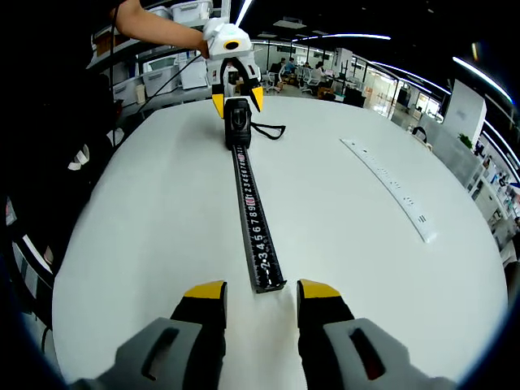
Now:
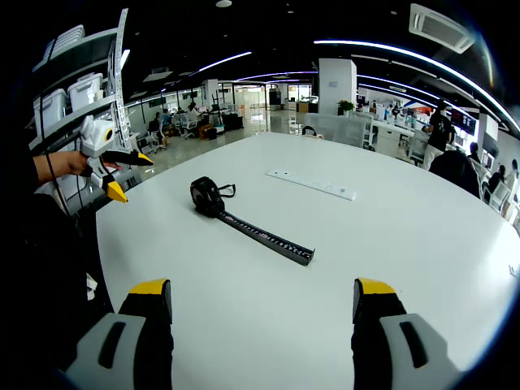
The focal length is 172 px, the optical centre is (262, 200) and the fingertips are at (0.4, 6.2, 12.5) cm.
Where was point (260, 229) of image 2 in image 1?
[256, 191]
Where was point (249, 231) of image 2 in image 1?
[242, 183]
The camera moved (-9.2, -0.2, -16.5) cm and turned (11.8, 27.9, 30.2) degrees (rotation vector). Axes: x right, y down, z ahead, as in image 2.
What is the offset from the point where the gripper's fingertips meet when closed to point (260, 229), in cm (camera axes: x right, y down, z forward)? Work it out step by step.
In image 1: (256, 191)
Lens distortion: small
Corrected for the turn = (256, 191) rotated by (-11.8, -27.9, -30.2) degrees = (172, 257)
Disparity in x = 172 - 260 = -88 px
Pixels from centre = 172 - 262 = -90 px
Depth = (focal length × move right - pixels from centre × move ahead) / disparity = (172 × (-9.2) - (-90) × (-16.5)) / (-88) = (-1582.4 - 1485) / (-88) = -3067.4 / (-88) = 34.9 cm
Right of the camera ≈ -0.5 cm
Down from the camera ≈ 6.0 cm
From the fingertips = (right, down, depth) - fingertips = (-0.5, 6.0, 34.9) - (0.4, 6.2, 12.5) = (-0.9, -0.2, 22.4) cm
Between the fingers? no
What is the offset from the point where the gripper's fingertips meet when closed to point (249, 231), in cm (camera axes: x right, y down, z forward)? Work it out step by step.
In image 1: (242, 183)
Lens distortion: small
Corrected for the turn = (242, 183) rotated by (-11.8, -27.9, -30.2) degrees = (150, 258)
Disparity in x = 150 - 249 = -99 px
Pixels from centre = 150 - 262 = -112 px
Depth = (focal length × move right - pixels from centre × move ahead) / disparity = (172 × (-9.2) - (-112) × (-16.5)) / (-99) = (-1582.4 - 1848) / (-99) = -3430.4 / (-99) = 34.7 cm
Right of the camera ≈ -2.8 cm
Down from the camera ≈ 6.3 cm
From the fingertips = (right, down, depth) - fingertips = (-2.8, 6.3, 34.7) - (0.4, 6.2, 12.5) = (-3.2, 0.1, 22.2) cm
Between the fingers? no
